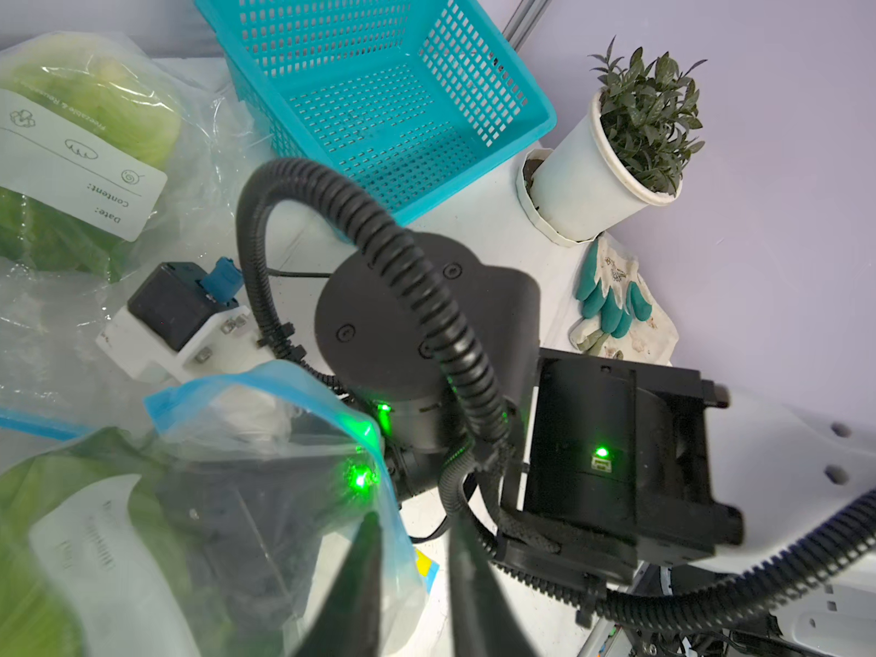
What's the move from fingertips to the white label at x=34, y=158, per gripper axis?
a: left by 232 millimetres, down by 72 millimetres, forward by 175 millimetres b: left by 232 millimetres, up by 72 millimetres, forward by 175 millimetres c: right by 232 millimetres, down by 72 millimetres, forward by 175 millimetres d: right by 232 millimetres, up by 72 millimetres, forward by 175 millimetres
b
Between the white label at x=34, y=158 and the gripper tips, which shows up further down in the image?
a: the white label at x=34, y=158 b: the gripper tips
b
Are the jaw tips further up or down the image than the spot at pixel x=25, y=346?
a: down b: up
a
